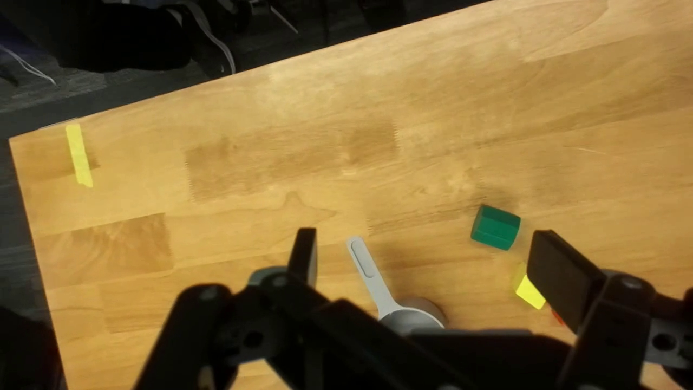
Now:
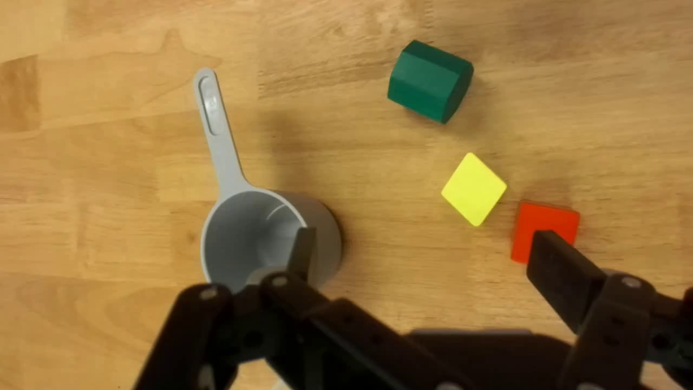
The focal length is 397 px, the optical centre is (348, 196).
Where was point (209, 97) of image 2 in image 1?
[360, 253]
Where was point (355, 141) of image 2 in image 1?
[444, 258]
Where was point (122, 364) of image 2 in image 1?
out of view
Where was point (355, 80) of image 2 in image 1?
[439, 221]
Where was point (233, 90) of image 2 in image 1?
[348, 231]
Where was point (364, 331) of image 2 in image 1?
on the gripper
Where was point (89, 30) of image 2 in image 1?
[214, 193]
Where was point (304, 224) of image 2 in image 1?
[441, 325]
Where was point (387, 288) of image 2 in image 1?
hidden
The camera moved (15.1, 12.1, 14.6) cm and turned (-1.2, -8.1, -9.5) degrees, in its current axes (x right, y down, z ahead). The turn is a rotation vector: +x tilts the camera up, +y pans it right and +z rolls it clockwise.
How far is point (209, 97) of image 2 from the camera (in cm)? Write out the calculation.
In image 1: (360, 253)
Lens distortion: small
Corrected for the turn = (360, 253) rotated by (1.2, 8.1, 9.5) degrees = (407, 251)
Disparity in x = 407 − 209 = 198 px
Pixels from centre = 407 − 348 = 59 px
Depth = (focal length × move right − pixels from centre × move ahead) ÷ disparity = (397 × 15.1 − 59 × 14.6) ÷ 198 = (5994.7 − 861.4) ÷ 198 = 5133.3 ÷ 198 = 25.9 cm
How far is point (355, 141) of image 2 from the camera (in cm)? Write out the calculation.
In image 1: (444, 258)
Lens distortion: small
Corrected for the turn = (444, 258) rotated by (1.2, 8.1, 9.5) degrees = (494, 272)
Disparity in x = 494 − 355 = 139 px
Pixels from centre = 494 − 348 = 146 px
Depth = (focal length × move right − pixels from centre × move ahead) ÷ disparity = (397 × 15.1 − 146 × 14.6) ÷ 139 = (5994.7 − 2131.6) ÷ 139 = 3863.1 ÷ 139 = 27.8 cm
